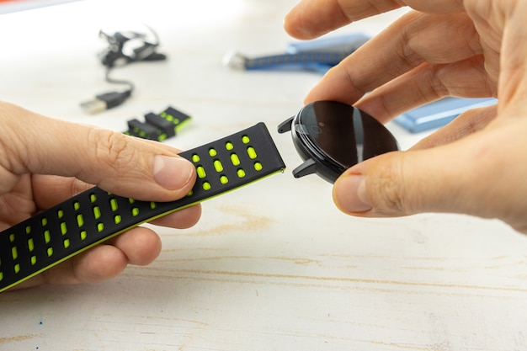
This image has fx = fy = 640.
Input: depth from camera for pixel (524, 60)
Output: 253 mm
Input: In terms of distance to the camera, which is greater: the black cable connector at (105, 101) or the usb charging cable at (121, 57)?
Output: The usb charging cable
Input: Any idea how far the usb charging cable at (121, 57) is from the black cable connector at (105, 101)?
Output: 76 mm
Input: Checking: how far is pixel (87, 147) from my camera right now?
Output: 276 mm
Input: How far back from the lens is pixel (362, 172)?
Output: 269 mm
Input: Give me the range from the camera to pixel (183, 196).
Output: 292 mm
